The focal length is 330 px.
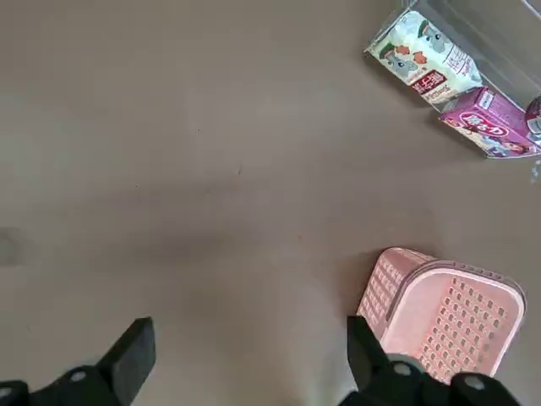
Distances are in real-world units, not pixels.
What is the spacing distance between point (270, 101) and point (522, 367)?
31.26 inches

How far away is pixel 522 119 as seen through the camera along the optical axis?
1.638 feet

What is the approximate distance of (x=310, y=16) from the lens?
56.5 centimetres

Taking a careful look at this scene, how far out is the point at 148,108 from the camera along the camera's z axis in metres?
0.580

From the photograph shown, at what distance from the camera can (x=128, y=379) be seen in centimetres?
11.4

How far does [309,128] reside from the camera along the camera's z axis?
601 millimetres

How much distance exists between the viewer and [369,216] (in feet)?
2.096

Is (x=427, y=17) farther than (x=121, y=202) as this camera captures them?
No

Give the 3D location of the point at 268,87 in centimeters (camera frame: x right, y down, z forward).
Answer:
(-0.6, -20.9, 58.3)

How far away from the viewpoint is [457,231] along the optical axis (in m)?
0.654

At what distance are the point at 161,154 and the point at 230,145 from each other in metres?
0.127

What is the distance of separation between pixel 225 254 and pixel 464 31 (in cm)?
54.1

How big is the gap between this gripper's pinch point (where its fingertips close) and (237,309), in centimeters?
53.4

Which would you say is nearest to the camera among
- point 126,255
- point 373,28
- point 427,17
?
point 427,17

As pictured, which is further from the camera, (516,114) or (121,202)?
(121,202)

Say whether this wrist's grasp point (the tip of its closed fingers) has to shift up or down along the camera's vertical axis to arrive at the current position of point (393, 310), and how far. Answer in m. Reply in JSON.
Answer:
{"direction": "down", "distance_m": 0.109}

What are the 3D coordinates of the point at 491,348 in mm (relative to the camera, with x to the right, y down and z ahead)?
(377, 248, 557)

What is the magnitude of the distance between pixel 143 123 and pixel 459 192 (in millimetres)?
613

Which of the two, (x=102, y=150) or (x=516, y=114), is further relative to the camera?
(x=102, y=150)

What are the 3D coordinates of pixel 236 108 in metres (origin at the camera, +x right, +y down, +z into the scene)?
(-0.063, -0.172, 0.587)

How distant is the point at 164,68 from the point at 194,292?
0.422 meters

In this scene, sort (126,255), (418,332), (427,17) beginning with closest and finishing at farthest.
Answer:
(427,17)
(126,255)
(418,332)

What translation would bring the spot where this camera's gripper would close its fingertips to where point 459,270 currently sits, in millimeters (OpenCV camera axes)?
(284, 42, 322)

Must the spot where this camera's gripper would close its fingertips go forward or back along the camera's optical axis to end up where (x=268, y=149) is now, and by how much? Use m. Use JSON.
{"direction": "forward", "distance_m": 0.448}

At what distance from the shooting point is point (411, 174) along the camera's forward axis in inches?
24.70

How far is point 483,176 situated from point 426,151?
12.8 cm

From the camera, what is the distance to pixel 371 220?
2.103ft
